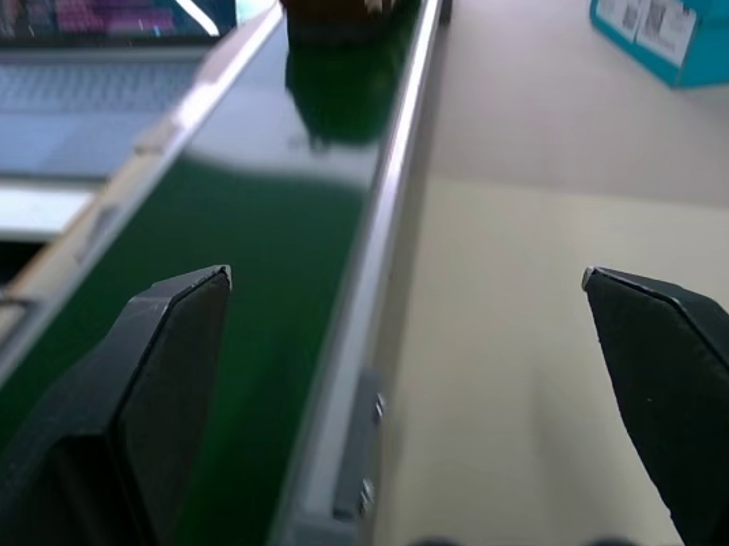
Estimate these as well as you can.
How far is the point at (x=45, y=402) away from the point at (x=180, y=155)?
a. 0.17m
b. 0.36m
a
How far into the scene is the point at (x=448, y=205), counting from the camera?
a. 0.26m
b. 0.45m
c. 0.77m
d. 1.31m
a
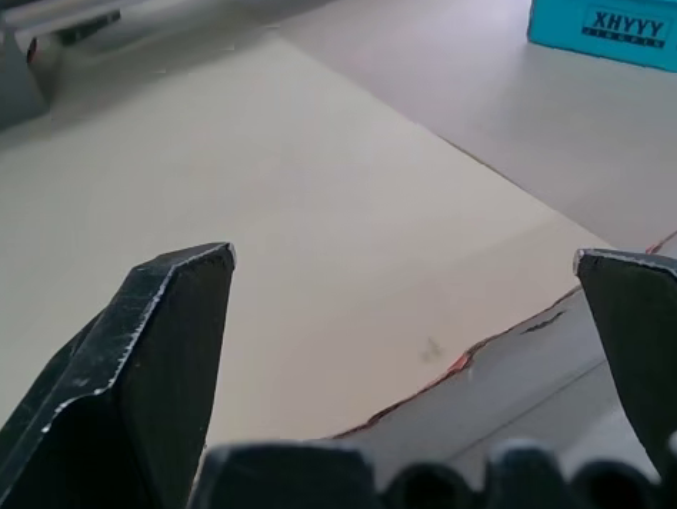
How far is the point at (x=489, y=216) away from the point at (x=217, y=260)?
a. 0.12m
b. 0.21m
b
How far into the scene is the point at (x=547, y=392), counting from the camera?
a. 0.30m
b. 0.13m
c. 0.20m
d. 0.47m
c
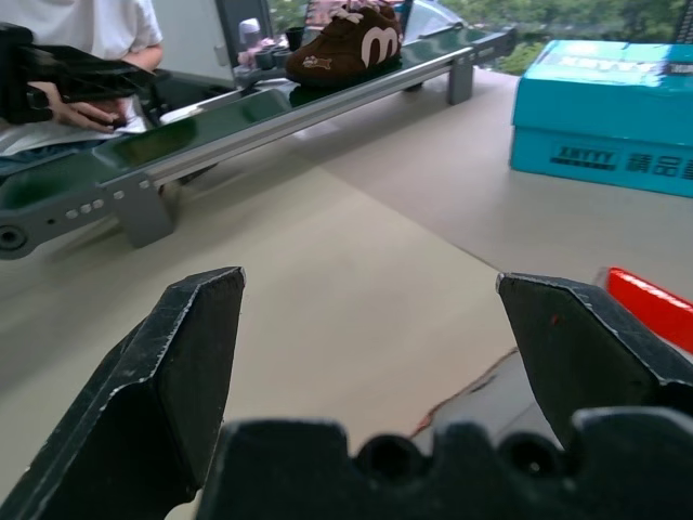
How far is the point at (x=623, y=79) away from the point at (x=595, y=66)?
a. 0.06m
b. 0.04m
b
How far into the scene is the point at (x=259, y=190), counting from the camera?
a. 0.46m
b. 0.92m
a
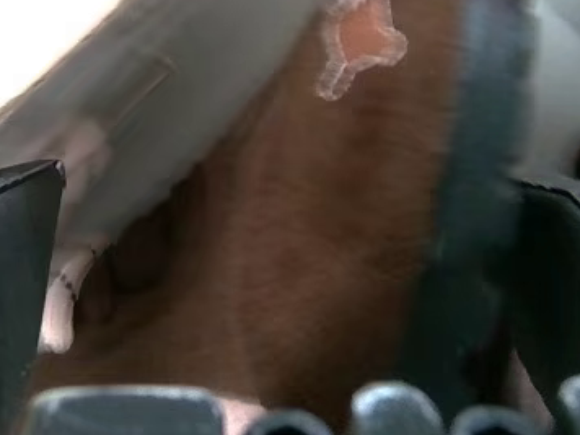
How far is the point at (x=391, y=41) away from the point at (x=380, y=96)? No need to be exact.
0.01m
How far into the scene is the point at (x=380, y=96), counting from the camera?
a. 0.09m
b. 0.15m
c. 0.05m
a
